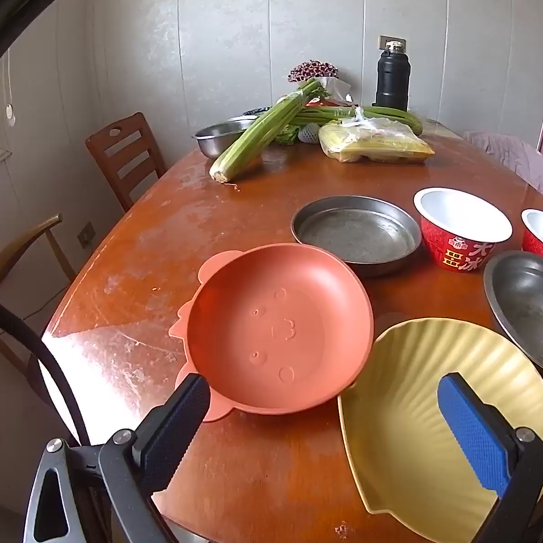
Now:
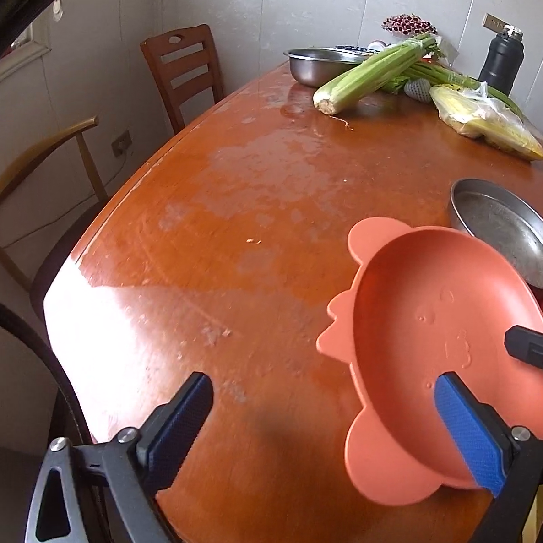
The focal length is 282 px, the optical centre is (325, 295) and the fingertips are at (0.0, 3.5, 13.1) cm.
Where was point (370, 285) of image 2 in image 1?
[210, 298]
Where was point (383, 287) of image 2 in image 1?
[224, 298]
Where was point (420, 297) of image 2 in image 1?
[256, 299]
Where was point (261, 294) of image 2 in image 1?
[157, 320]
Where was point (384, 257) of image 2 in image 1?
[221, 277]
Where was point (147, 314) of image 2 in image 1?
[96, 344]
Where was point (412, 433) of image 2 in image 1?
[231, 384]
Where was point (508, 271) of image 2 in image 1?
[328, 260]
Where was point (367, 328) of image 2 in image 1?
[207, 326]
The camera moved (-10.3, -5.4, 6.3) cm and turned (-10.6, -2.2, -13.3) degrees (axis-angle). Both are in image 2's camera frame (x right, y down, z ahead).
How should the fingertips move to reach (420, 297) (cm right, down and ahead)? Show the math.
Match in image 1: (256, 299)
Lens distortion: small
Corrected for the turn = (256, 299) rotated by (10.6, 2.2, 13.3) degrees = (273, 232)
Parallax in x = 273 - 420 = -147 px
Pixels from centre = 273 - 325 = -52 px
Depth = (focal length * move right - pixels from centre * move ahead) / parallax = (282 * (-10.3) - (-52) * 6.3) / (-147) = (-2904.6 - (-327.6)) / (-147) = -2577 / (-147) = 17.5 cm
Right of the camera ≈ 6.1 cm
Down from the camera ≈ 0.1 cm
From the fingertips = (right, down, depth) - fingertips = (6.1, 0.1, 17.5) - (0.0, 3.5, 13.1) = (6.1, -3.4, 4.4) cm
Would the fingertips close on that exact spot? no
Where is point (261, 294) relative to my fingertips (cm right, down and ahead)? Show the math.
Match in image 1: (157, 320)
Lens distortion: too large to triangulate
Estimated depth ≈ 16.4 cm
Right of the camera = (x - centre x) * depth / focal length = (261 - 325) * 16.4 / 282 = -3.7 cm
Down from the camera = (y - centre y) * depth / focal length = (294 - 295) * 16.4 / 282 = -0.1 cm
From the fingertips = (right, down, depth) - fingertips = (-3.7, -0.1, 16.4) - (0.0, 3.5, 13.1) = (-3.7, -3.6, 3.3) cm
Would the fingertips close on that exact spot? no
